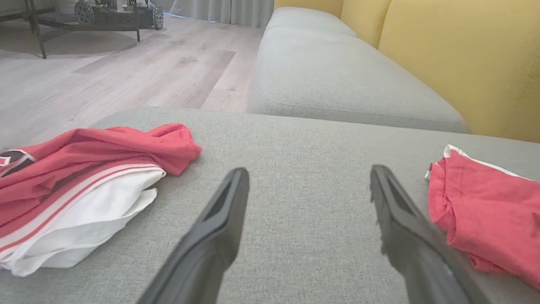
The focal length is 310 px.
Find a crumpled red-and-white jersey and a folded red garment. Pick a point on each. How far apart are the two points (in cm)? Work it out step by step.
Crumpled red-and-white jersey: at (30, 198), depth ≈ 23.9 cm
Folded red garment: at (522, 231), depth ≈ 27.0 cm
Gap across the image ≈ 41.6 cm
Depth gap = 27.0 − 23.9 = 3.1 cm
Distance = √(gap across the image² + depth gap²) = √(41.6² + 3.1²) = 41.7 cm
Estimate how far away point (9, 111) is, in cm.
112.6
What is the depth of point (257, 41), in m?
2.739
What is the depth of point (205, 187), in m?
0.325
